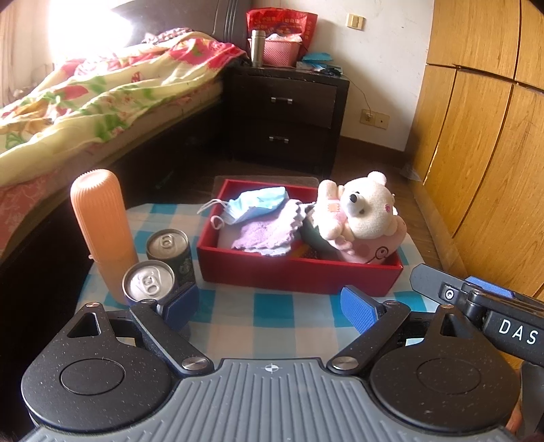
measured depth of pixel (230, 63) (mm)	942
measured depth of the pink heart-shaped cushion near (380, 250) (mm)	321
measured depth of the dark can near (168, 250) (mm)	280
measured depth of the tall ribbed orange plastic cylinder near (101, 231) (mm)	223
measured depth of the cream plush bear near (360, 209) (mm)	293
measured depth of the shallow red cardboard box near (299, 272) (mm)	331
